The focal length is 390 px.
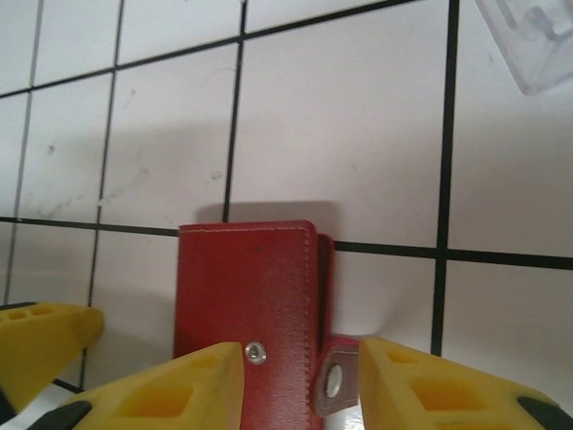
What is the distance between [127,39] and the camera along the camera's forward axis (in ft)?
0.79

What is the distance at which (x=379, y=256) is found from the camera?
148 millimetres

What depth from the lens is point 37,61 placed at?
293 millimetres

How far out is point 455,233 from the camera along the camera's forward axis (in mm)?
135

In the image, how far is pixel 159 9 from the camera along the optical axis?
228 mm

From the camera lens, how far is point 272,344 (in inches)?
5.83

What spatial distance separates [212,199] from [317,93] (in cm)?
7.2

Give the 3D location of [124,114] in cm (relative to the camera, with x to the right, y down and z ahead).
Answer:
(-9.9, -6.1, 23.5)

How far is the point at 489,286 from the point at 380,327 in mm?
41

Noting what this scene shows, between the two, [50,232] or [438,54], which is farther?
[50,232]

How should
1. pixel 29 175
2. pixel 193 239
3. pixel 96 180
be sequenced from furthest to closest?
pixel 29 175 > pixel 96 180 > pixel 193 239

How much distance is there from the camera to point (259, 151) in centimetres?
18.1

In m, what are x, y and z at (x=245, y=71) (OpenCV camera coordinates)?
(-0.020, -0.071, 0.190)

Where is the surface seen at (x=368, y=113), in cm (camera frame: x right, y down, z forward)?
(3.3, -4.1, 15.6)

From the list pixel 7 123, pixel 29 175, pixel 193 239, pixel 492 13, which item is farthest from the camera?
pixel 7 123

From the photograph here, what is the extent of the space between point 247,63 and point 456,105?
0.336 feet

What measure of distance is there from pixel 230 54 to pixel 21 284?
0.729ft

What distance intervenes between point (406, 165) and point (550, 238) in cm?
5.3

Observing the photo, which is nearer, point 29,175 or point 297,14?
point 297,14

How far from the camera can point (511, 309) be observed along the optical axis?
124 millimetres

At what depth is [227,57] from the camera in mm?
197

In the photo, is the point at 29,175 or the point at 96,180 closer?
the point at 96,180

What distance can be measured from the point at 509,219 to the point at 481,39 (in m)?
0.07
